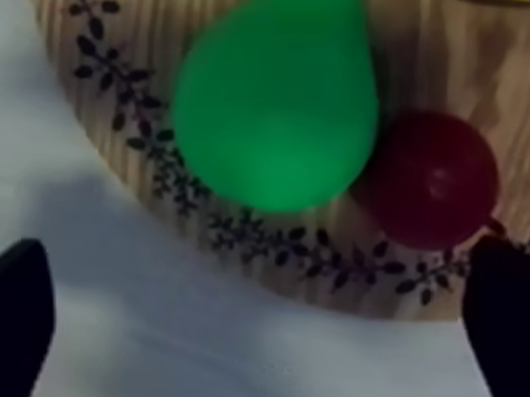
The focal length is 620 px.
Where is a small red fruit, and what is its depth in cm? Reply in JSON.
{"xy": [429, 175], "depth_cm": 20.7}
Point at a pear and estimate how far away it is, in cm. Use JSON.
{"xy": [277, 98], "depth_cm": 18.9}
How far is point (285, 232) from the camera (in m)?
0.256
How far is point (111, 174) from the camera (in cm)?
26.4
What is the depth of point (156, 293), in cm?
28.0
